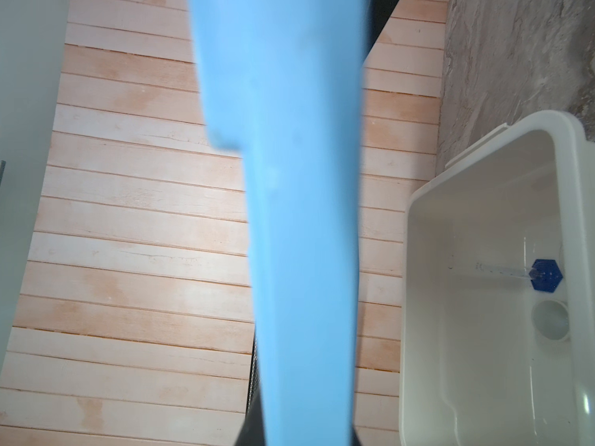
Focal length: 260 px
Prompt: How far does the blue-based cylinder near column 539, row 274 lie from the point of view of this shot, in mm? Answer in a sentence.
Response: From the viewpoint of this photo, the blue-based cylinder near column 539, row 274 is 348 mm away.

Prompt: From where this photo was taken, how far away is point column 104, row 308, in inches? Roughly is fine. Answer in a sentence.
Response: The camera sees point column 104, row 308 at a depth of 24 in.

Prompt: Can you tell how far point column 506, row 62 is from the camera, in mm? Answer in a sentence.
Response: In this image, the depth of point column 506, row 62 is roughly 471 mm.

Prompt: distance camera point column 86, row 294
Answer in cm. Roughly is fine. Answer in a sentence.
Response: Seen from the camera, point column 86, row 294 lies at a depth of 60 cm.

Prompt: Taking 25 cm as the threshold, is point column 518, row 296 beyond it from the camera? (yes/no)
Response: Yes

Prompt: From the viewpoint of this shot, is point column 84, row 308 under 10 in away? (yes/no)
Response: No

